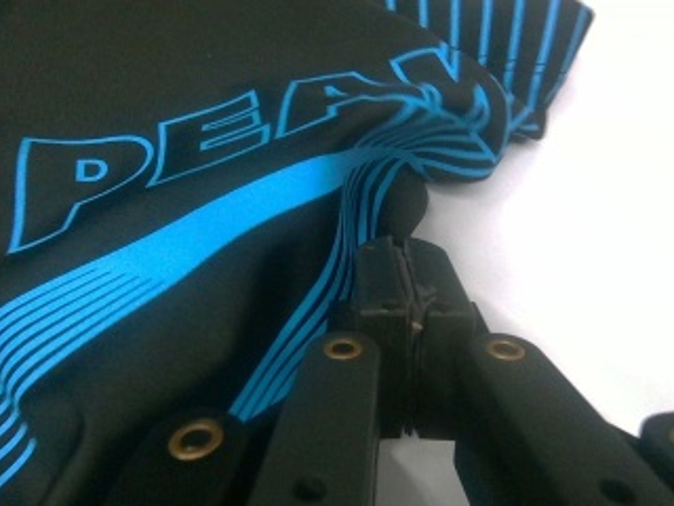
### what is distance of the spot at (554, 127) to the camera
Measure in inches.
Roughly 6.3 in from the viewpoint.

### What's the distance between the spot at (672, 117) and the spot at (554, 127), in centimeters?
About 4.4 cm, straight-line.

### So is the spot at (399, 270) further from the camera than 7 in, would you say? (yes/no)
no

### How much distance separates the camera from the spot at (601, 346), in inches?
5.0 in, roughly.

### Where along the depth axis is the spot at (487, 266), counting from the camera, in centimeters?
Roughly 13.9 cm from the viewpoint.

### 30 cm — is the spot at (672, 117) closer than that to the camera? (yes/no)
yes

